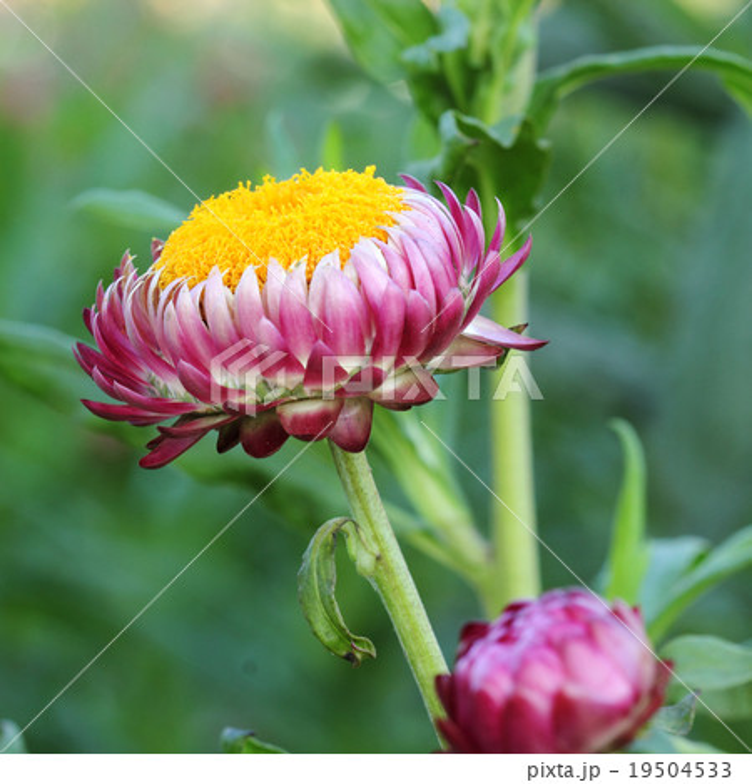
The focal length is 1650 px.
At what distance from the camera does the pink flower bud at x=552, y=679 appear? Report lengths in cm.
Answer:
13.9
Compute the depth of the pink strawflower bloom at x=298, y=313 in camera coordinates. Report lengths in cm.
Answer:
15.2
How far away from the viewer does the thick green stem at x=512, y=470 sit? Report lengths in cm.
Answer:
21.3
The thick green stem at x=512, y=470 to the pink flower bud at x=552, y=679, how far? Report lengths in cm.
Answer:
7.6
What's the camera's distance to the yellow disc floret at x=279, y=226? Report lengths in cm.
Answer:
15.7
Estimate the camera's range to the surface at x=453, y=4. Report lengths in cm.
Answer:
20.7
depth from camera for the surface at x=555, y=626
Report lengths in cm.
Answer:
14.2
